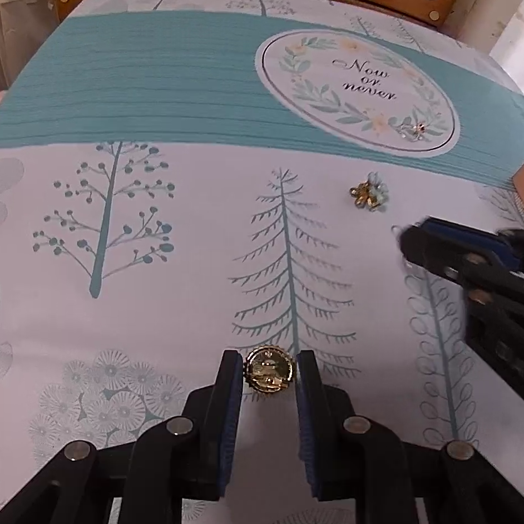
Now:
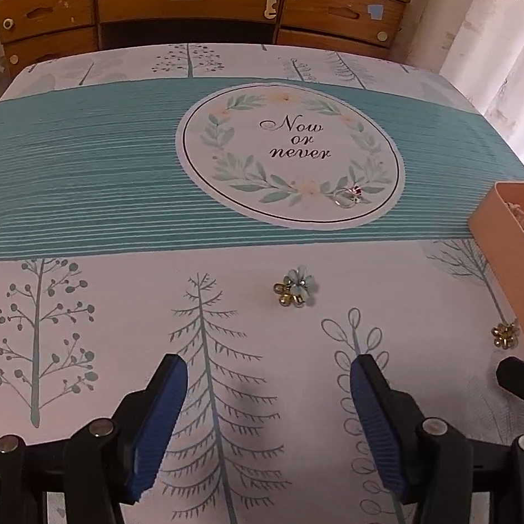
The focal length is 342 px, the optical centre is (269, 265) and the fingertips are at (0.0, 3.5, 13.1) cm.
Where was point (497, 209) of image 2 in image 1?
out of view
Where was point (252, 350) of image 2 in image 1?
[331, 239]
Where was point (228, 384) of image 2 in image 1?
[307, 267]
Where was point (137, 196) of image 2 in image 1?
[218, 100]
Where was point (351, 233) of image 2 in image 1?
[415, 162]
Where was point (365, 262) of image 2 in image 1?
[429, 187]
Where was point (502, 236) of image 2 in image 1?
out of view
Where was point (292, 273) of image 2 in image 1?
[372, 176]
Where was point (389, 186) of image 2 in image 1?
[447, 132]
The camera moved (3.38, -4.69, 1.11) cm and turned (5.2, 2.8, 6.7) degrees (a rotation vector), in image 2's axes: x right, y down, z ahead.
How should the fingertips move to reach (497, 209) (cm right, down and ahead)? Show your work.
In image 1: out of view, so can't triangulate
Estimated depth: about 22.8 cm
Right of the camera: about 18.3 cm
Down from the camera: about -4.5 cm
From the fingertips = (right, down, depth) - fingertips = (18.3, -4.5, 22.8) - (0.0, 3.5, 13.1) = (18.3, -8.0, 9.7) cm
Would the fingertips close on that exact spot? no
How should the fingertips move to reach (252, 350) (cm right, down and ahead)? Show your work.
In image 1: (331, 239)
Lens distortion: small
Without the rotation = (331, 239) rotated by (-5.2, -2.8, -6.7) degrees = (312, 264)
Disparity in y = 264 - 350 = -86 px
Pixels from centre = 264 - 265 = -1 px
Depth = (focal length * move down - pixels from centre * move ahead) / disparity = (342 * (-4.69) - (-1) * 1.11) / (-86) = (-1603.98 - (-1.11)) / (-86) = -1602.87 / (-86) = 18.6 cm
Right of the camera = (x - centre x) * depth / focal length = (252 - 269) * 18.6 / 342 = -0.9 cm
Down from the camera = (y - centre y) * depth / focal length = (350 - 265) * 18.6 / 342 = 4.6 cm
From the fingertips = (right, down, depth) - fingertips = (-0.9, 4.6, 18.6) - (0.0, 3.5, 13.1) = (-0.9, 1.1, 5.5) cm
Would the fingertips close on that exact spot? no
